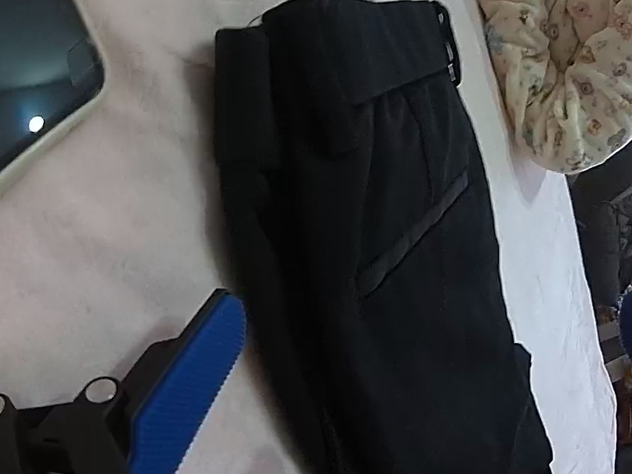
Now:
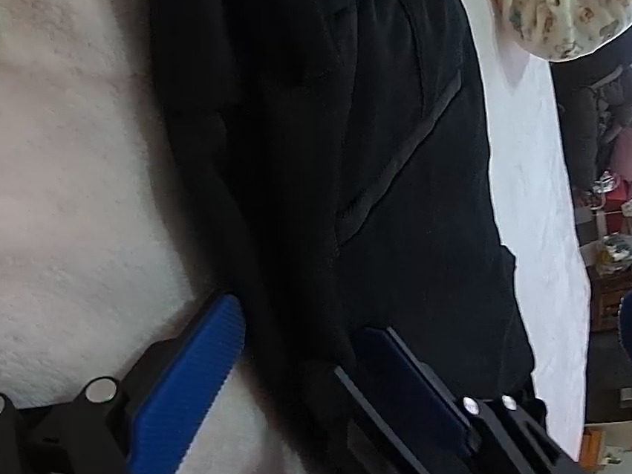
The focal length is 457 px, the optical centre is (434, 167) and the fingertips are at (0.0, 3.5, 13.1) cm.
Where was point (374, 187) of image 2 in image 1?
[388, 254]
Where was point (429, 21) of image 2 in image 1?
[436, 123]
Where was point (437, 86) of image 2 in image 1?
[444, 179]
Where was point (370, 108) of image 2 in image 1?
[386, 190]
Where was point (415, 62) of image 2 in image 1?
[423, 155]
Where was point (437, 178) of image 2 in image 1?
[449, 263]
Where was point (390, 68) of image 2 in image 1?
[401, 157]
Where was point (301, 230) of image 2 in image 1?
[328, 276]
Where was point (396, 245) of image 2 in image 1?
[410, 314]
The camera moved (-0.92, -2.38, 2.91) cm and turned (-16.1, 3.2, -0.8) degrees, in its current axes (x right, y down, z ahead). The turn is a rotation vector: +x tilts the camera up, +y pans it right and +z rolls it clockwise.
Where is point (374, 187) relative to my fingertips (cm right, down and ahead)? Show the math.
In image 1: (388, 254)
Lens distortion: small
Without the rotation = (388, 254) rotated by (16.1, -3.2, 0.8) degrees = (362, 124)
Shift in y = 124 − 187 = -63 px
Pixels from centre = 124 − 167 = -43 px
Depth = (focal length × move down − pixels from centre × move ahead) ÷ shift = (457 × (-2.38) − (-43) × 2.91) ÷ (-63) = (-1087.66 − (-125.13)) ÷ (-63) = -962.53 ÷ (-63) = 15.3 cm
Right of the camera = (x − centre x) × depth ÷ focal length = (374 − 434) × 15.3 ÷ 457 = -2.0 cm
Down from the camera = (y − centre y) × depth ÷ focal length = (187 − 167) × 15.3 ÷ 457 = 0.7 cm
From the fingertips = (right, down, depth) − fingertips = (-2.0, 0.7, 15.3) − (0.0, 3.5, 13.1) = (-2.0, -2.8, 2.2) cm
Is that point where the fingertips would close? no
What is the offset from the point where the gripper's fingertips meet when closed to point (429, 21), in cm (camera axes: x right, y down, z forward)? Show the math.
In image 1: (436, 123)
Lens distortion: too large to triangulate
Depth ≈ 18.6 cm
Right of the camera ≈ -0.2 cm
Down from the camera ≈ -6.1 cm
From the fingertips = (right, down, depth) − fingertips = (-0.2, -6.1, 18.6) − (0.0, 3.5, 13.1) = (-0.2, -9.6, 5.5) cm
Is that point where the fingertips would close? no
